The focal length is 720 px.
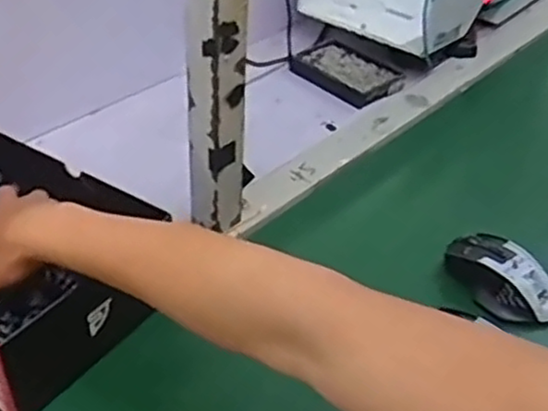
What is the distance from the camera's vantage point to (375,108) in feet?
3.069

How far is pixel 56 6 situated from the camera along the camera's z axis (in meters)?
0.794

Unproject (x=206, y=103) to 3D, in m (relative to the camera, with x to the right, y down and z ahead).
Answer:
(-0.059, -0.088, 0.628)

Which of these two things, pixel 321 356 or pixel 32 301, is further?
pixel 32 301

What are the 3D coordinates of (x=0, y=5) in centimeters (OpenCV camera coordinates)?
(-29.8, -21.8, 79.0)

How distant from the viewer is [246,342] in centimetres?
45.0

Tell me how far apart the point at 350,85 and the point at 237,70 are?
36.0 cm

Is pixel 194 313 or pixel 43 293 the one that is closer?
pixel 194 313

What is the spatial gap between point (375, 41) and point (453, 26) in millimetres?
112

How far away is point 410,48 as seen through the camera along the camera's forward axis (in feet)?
3.353

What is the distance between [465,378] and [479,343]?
0.025m

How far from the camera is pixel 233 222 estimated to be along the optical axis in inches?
28.84

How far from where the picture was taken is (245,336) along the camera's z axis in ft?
1.466

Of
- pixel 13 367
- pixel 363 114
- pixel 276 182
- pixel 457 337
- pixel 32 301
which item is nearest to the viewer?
pixel 457 337

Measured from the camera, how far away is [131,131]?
0.860 meters

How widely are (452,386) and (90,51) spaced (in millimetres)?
622

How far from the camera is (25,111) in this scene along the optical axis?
2.847 ft

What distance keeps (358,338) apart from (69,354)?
27.1cm

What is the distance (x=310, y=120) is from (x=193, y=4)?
343 mm

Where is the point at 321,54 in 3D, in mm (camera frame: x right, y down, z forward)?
(67, -214, 1028)

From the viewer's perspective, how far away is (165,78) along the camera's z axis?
0.845 metres

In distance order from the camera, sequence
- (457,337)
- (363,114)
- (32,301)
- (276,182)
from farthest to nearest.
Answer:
(363,114)
(276,182)
(32,301)
(457,337)

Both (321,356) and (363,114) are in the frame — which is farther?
(363,114)
